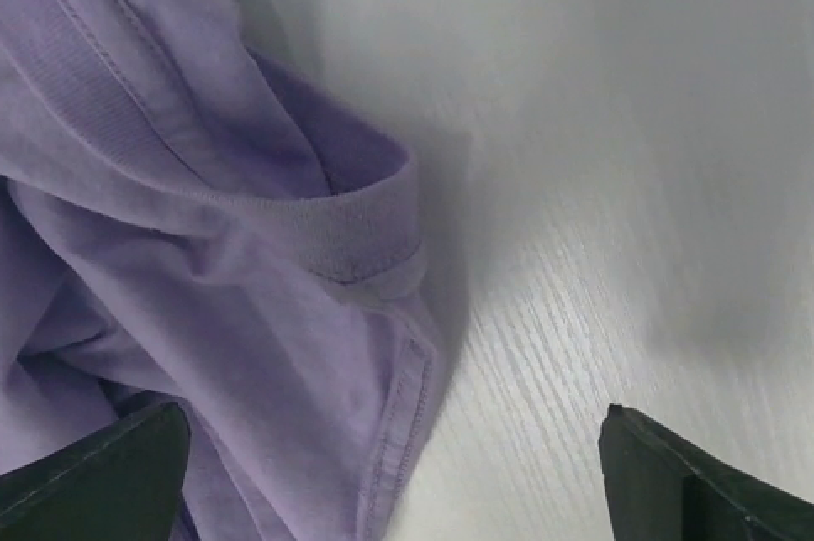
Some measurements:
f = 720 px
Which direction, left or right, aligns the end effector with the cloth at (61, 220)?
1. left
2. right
1

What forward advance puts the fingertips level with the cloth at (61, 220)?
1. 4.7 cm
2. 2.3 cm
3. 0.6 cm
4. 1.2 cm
1

